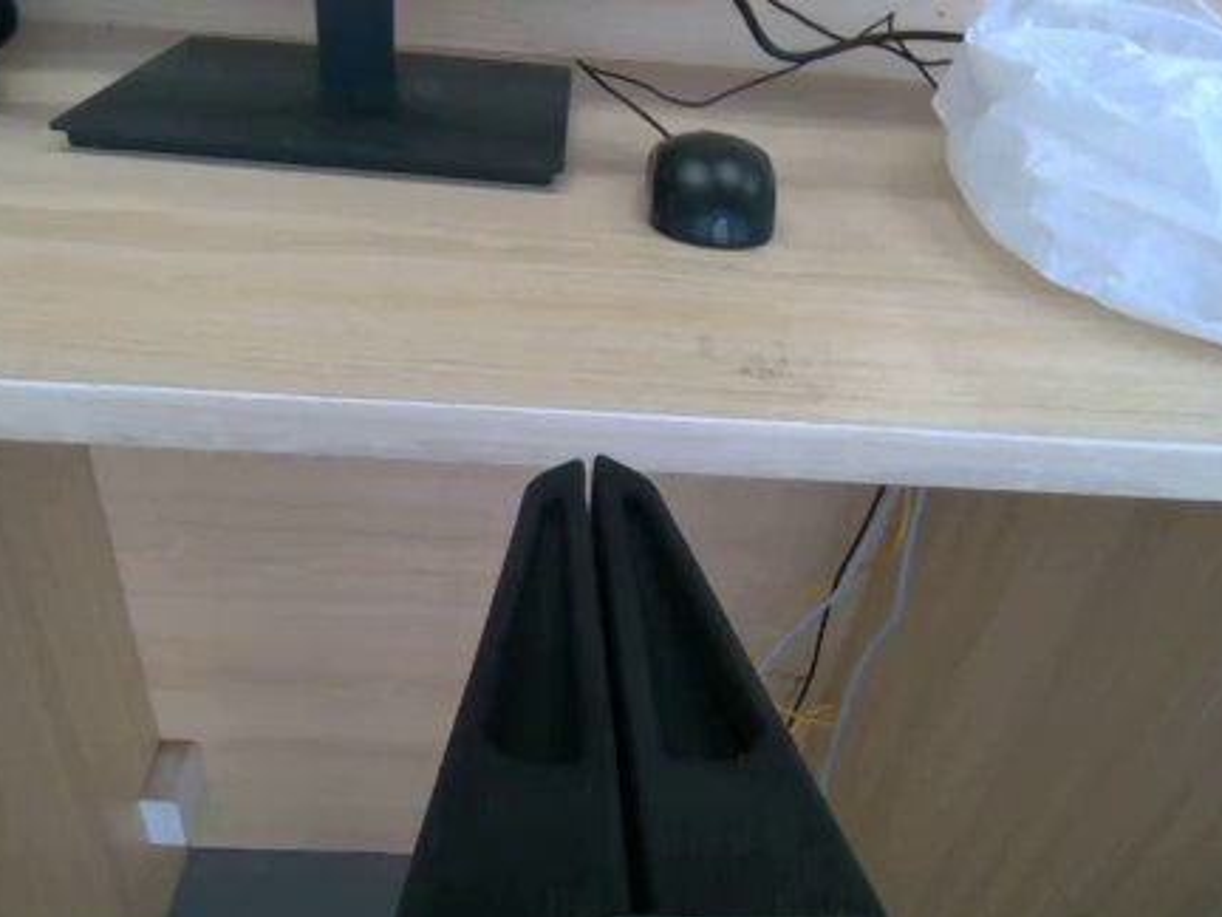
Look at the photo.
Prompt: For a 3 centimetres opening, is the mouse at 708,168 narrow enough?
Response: Nope

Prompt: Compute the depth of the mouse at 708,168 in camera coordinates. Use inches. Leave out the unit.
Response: 14.0

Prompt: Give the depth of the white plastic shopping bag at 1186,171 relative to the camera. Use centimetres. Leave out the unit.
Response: 29.6

